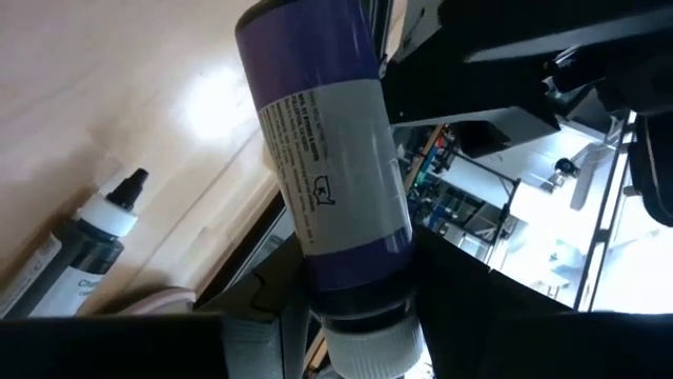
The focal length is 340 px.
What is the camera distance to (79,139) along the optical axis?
0.609 ft

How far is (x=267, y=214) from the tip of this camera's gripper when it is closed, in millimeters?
361

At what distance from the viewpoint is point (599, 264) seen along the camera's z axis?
3105mm

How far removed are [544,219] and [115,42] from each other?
14.051 ft

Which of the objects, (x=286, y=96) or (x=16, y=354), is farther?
(x=286, y=96)

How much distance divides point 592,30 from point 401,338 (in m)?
0.084

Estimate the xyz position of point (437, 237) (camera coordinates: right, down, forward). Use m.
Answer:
(0.029, 0.014, 0.096)

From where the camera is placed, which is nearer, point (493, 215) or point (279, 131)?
point (279, 131)

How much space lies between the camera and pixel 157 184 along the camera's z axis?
256 millimetres

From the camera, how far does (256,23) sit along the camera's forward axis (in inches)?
3.14

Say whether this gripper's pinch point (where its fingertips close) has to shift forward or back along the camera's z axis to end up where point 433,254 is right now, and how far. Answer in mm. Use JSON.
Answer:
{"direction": "back", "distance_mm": 26}

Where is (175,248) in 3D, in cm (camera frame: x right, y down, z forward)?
(-14.9, 5.8, 31.6)

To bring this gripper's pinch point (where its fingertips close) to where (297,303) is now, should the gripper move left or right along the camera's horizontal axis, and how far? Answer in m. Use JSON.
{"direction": "left", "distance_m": 0.019}

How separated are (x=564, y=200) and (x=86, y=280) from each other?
14.401 feet

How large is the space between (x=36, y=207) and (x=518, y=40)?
0.232m

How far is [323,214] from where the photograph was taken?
0.272 feet

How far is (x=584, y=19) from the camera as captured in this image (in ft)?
0.237

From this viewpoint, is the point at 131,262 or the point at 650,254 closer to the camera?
the point at 131,262

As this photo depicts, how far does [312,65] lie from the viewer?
0.080m

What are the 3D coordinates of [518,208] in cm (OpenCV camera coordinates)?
(206.0, 24.9, 382.0)

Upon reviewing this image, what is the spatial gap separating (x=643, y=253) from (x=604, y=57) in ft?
12.447

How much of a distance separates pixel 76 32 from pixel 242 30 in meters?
0.132

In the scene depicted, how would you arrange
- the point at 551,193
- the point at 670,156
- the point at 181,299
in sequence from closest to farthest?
the point at 670,156 < the point at 181,299 < the point at 551,193

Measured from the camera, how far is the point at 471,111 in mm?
125

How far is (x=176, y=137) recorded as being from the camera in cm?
25.1

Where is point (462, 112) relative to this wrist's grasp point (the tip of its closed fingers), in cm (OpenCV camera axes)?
(3.5, -4.6, 1.4)

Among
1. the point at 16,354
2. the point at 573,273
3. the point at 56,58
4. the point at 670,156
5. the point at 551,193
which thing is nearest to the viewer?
the point at 16,354
